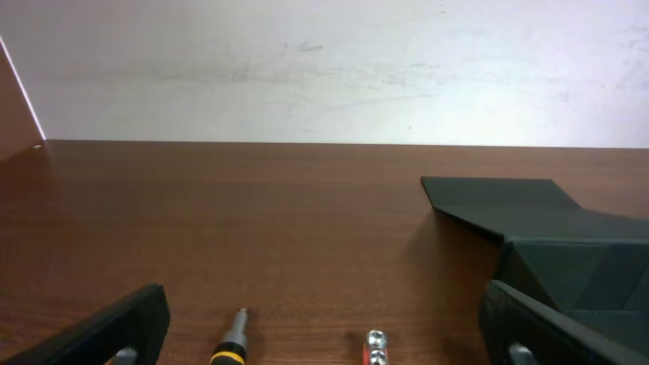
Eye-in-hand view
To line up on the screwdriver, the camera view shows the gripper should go down.
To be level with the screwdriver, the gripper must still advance 0.090 meters.
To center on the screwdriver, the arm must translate left.
